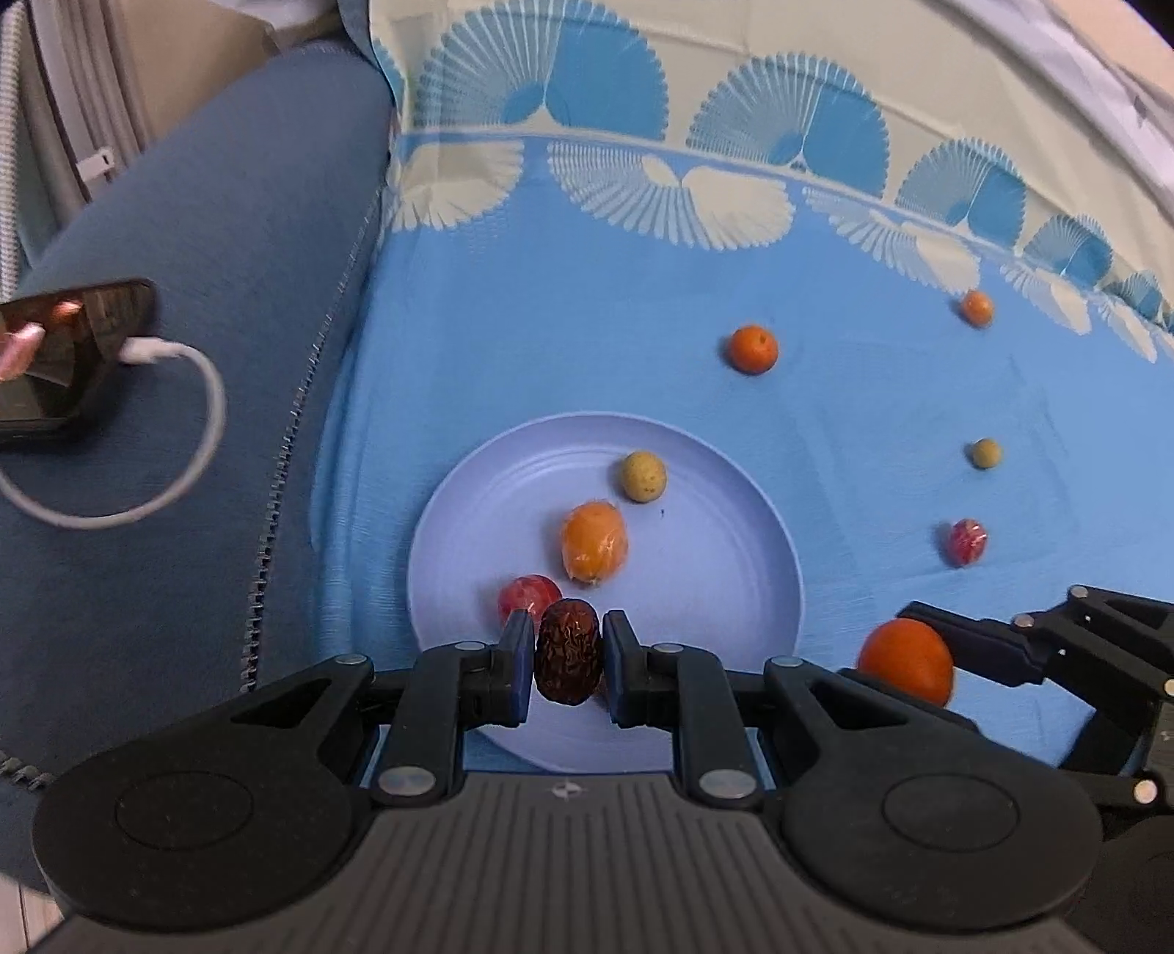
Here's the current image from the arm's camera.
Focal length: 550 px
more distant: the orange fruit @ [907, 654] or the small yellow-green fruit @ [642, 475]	the small yellow-green fruit
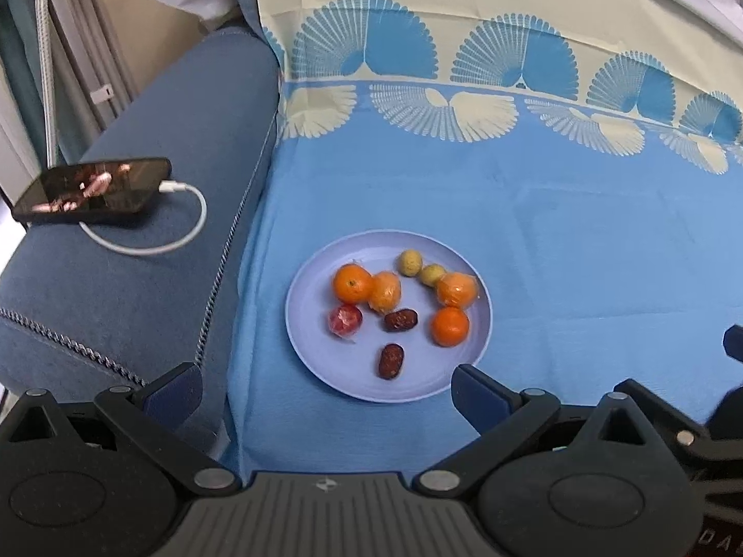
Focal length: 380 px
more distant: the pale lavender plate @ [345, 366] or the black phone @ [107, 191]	the pale lavender plate
